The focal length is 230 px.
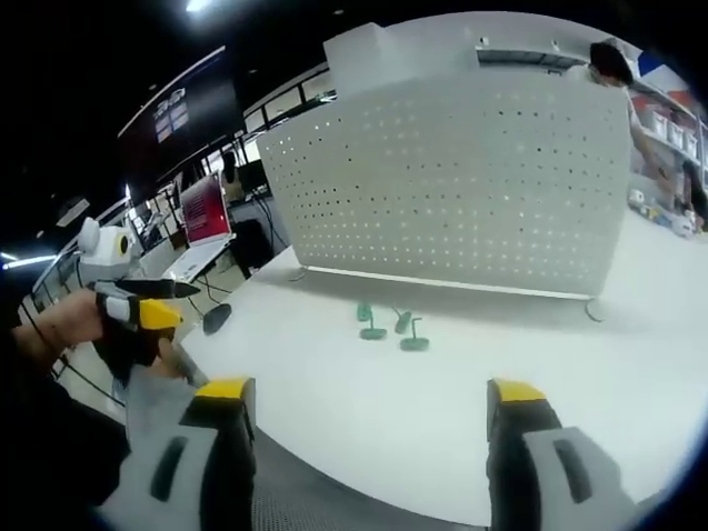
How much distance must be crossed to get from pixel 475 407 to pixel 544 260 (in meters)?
0.260

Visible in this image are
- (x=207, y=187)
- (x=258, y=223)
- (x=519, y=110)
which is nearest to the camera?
(x=519, y=110)

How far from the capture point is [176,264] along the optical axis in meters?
0.755

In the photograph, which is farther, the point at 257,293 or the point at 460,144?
the point at 257,293

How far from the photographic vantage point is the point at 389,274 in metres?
0.496

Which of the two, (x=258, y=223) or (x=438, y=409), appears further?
(x=258, y=223)

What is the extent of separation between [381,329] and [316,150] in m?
0.351

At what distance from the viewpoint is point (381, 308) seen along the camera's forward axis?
432 millimetres

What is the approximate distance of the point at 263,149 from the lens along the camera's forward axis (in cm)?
47.2

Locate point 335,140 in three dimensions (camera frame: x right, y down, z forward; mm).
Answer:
(-36, -224, 379)

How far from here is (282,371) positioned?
0.356m

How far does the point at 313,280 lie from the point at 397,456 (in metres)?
0.446

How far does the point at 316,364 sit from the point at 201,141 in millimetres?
724

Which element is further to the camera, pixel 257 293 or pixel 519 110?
pixel 257 293

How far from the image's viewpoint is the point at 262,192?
2.793 m

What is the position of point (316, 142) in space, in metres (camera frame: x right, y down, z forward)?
(-0.074, -0.232, 0.399)

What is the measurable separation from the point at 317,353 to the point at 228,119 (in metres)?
0.684

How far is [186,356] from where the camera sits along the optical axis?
1.471ft

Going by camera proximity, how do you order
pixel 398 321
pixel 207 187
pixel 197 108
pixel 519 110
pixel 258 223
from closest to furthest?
pixel 519 110 < pixel 398 321 < pixel 197 108 < pixel 207 187 < pixel 258 223

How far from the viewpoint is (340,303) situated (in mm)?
474

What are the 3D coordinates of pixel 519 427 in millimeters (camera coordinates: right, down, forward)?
(53, 53, 48)

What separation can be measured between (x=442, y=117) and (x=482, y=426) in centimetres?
41.0

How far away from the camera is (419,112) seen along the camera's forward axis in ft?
0.928
